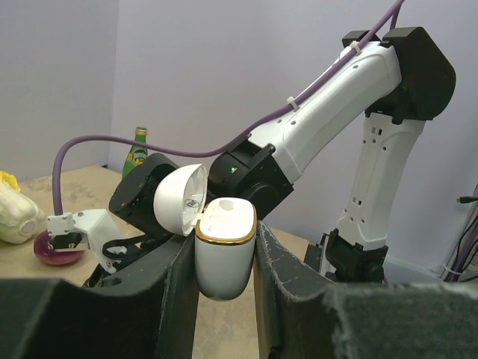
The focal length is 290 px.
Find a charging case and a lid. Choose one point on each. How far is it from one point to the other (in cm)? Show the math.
Charging case: at (225, 241), depth ~ 10.4 cm
Lid: at (180, 196), depth ~ 11.3 cm
Offset across the image ~ 2.4 cm
Depth offset = 11.3 - 10.4 = 0.9 cm
Distance = sqrt(offset across the image**2 + depth offset**2) = sqrt(2.4**2 + 0.9**2) = 2.6 cm
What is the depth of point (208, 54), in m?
0.778
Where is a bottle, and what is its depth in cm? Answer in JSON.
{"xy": [138, 153], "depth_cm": 70.6}
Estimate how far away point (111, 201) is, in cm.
25.7
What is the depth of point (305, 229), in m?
0.798
